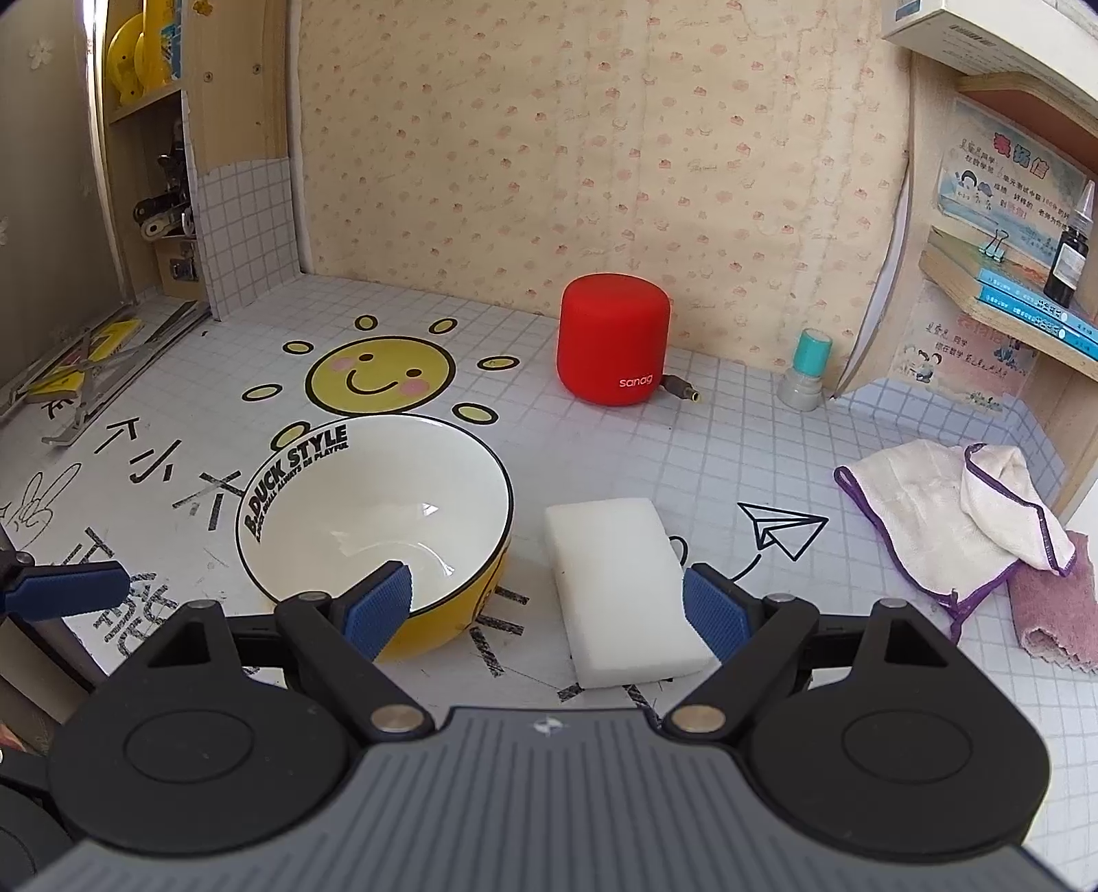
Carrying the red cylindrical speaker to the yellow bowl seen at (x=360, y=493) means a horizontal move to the left in the frame.
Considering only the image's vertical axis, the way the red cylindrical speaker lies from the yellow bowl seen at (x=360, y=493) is up.
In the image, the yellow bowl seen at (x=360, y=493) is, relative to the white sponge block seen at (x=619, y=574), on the left.
